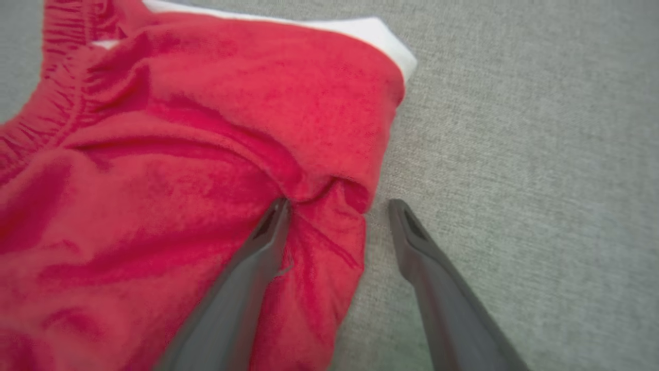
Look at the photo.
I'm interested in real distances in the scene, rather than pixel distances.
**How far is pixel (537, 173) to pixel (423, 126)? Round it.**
5 centimeters

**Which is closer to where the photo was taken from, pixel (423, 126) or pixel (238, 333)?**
The nearer one is pixel (238, 333).

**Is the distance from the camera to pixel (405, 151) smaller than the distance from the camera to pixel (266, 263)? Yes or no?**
no

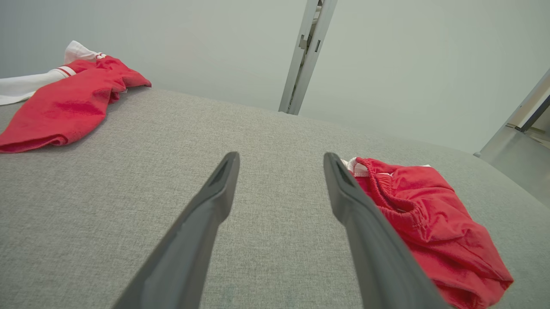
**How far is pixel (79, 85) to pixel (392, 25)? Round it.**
78 centimeters

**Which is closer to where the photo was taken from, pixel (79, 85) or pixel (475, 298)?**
The nearer one is pixel (475, 298).

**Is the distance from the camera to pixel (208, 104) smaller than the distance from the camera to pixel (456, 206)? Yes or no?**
no

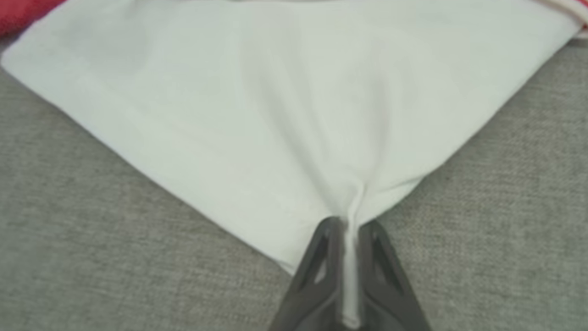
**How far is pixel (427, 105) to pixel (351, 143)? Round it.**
2 centimeters

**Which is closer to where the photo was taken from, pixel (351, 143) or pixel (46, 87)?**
The nearer one is pixel (351, 143).

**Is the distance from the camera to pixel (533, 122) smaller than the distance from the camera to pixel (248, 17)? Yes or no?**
yes

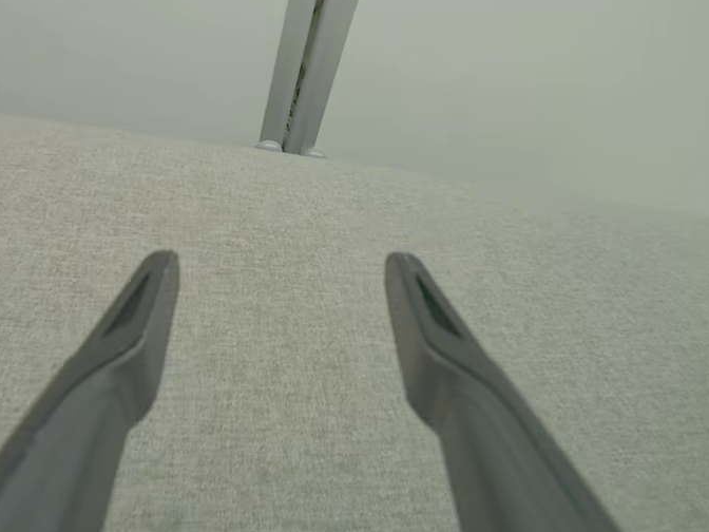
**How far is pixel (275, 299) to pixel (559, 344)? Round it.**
14 centimeters

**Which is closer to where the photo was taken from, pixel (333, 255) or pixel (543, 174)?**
The nearer one is pixel (333, 255).

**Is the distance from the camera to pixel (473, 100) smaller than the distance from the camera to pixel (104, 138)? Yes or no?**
no

